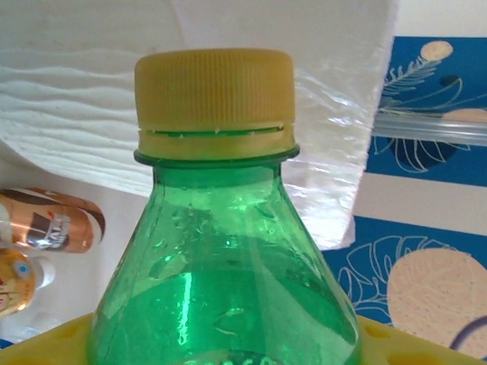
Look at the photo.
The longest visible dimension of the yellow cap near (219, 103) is 34 mm.
